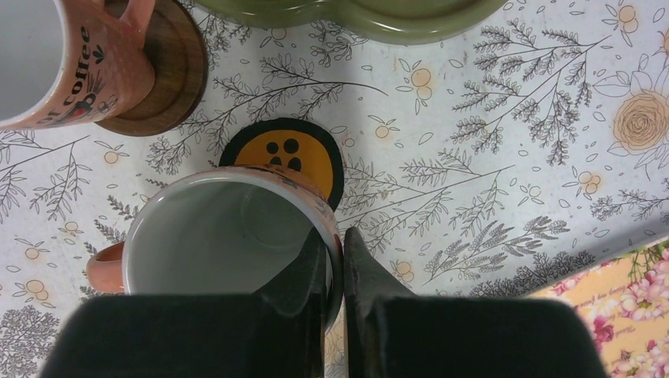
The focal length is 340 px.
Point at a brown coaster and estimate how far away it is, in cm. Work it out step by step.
Location: (175, 43)
Endpoints: (136, 136), (192, 21)
Span in pixels = √((192 - 136)² + (136 - 21)²) = 128 px
Real span ≈ 7.8 cm
Depth = focal length × real span / span in pixels = 340 × 7.8 / 128 = 20.7 cm
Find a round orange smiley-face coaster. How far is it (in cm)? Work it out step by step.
Location: (284, 142)
Endpoints: (237, 133), (342, 173)
Span in pixels = √((342 - 237)² + (173 - 133)²) = 112 px
Real span ≈ 7.3 cm
Depth = focal length × real span / span in pixels = 340 × 7.3 / 112 = 22.2 cm
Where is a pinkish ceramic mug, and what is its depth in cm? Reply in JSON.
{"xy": [77, 76], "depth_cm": 12.8}
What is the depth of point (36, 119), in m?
0.127
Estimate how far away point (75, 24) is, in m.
0.122
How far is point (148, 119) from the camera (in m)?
0.209
